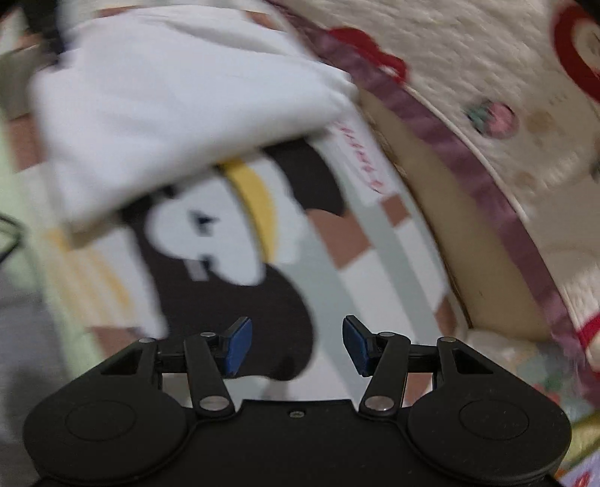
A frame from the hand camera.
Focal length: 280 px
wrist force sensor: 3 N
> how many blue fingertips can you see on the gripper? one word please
two
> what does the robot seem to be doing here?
it looks like it's folding or handling a piece of white cloth.
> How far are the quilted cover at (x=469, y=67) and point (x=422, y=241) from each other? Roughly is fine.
about 29 centimetres
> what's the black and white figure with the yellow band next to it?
it's a cartoon animal printed on the patterned fabric.
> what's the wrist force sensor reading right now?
3 N
